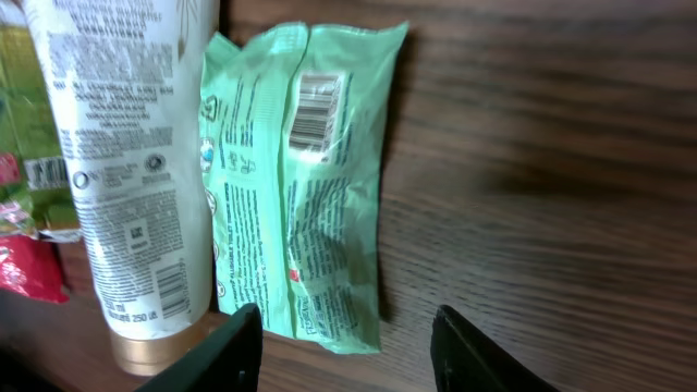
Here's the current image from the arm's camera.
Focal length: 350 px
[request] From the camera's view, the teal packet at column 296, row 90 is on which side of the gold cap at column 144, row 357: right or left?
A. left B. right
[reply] B
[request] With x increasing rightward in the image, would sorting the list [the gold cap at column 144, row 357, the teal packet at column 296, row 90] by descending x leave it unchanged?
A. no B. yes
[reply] A
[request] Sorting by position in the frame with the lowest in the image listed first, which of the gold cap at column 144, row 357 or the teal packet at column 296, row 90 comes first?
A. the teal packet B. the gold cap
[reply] B
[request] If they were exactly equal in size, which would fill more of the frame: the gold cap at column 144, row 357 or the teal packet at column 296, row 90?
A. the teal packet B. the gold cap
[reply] A
